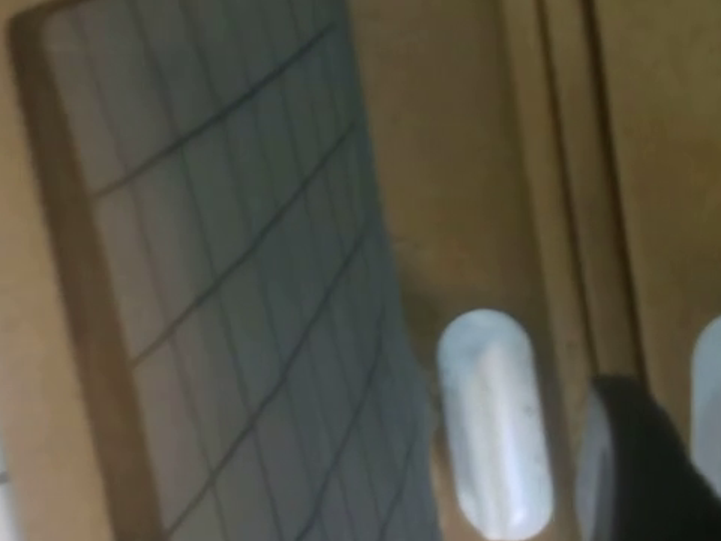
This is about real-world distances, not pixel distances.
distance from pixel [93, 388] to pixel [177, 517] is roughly 3 centimetres
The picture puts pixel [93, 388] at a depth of 19 centimetres.
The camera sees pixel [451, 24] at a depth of 14 centimetres.
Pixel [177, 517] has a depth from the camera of 19 centimetres.
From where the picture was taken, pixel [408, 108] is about 15 centimetres away.
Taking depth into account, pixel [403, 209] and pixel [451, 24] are 3 centimetres apart.
